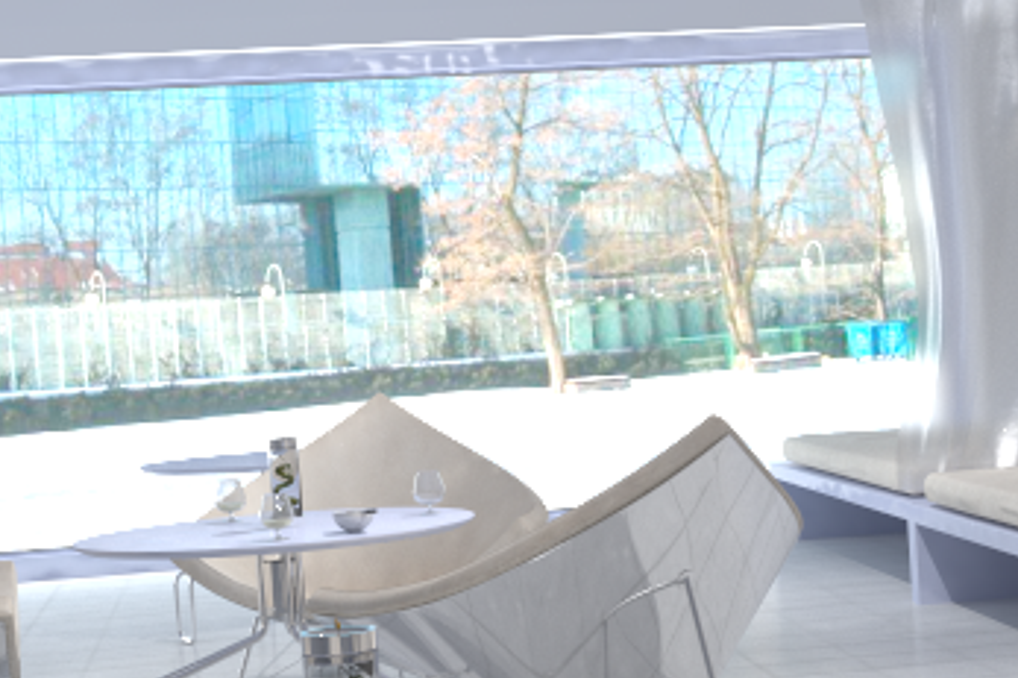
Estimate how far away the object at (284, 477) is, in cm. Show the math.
Edges: (282, 436), (282, 528)
Physical size ≈ 19.3 cm
Size in pixels = 528 − 436 = 92 px
Focal length ≈ 2600 px
Distance = focal length × physical size / size in pixels = 2600 × 19.3 / 92 = 545.4 cm
